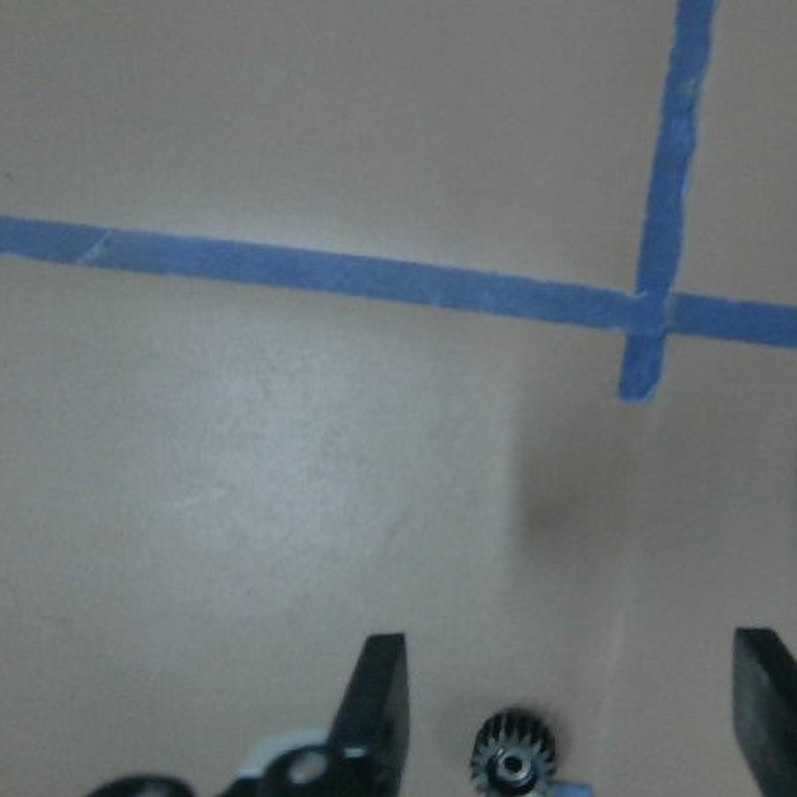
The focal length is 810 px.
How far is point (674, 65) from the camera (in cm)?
19.0
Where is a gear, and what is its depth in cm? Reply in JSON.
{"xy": [514, 745], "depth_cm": 20.6}
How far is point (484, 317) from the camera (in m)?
0.20
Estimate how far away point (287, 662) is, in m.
0.21
